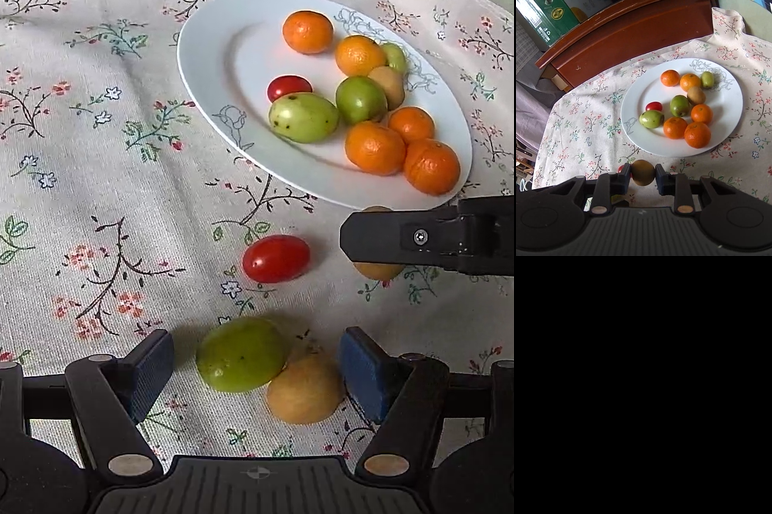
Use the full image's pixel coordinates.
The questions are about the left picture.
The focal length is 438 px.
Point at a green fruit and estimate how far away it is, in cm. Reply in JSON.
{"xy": [241, 356], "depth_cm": 15.1}
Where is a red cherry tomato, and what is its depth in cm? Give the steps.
Pixel: (275, 260)
Opposite edges: (241, 261), (310, 257)
Apparent size = sqrt((310 - 241)**2 + (261 - 257)**2) = 69 px
True size ~ 3.0 cm
Distance = focal length * true size / apparent size = 438 * 3.0 / 69 = 19.0 cm
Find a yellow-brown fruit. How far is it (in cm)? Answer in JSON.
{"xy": [307, 391], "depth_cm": 14.9}
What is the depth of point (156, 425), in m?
0.147
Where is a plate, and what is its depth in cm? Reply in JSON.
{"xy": [213, 62], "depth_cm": 24.4}
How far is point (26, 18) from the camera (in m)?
0.235
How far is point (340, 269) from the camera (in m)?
0.205
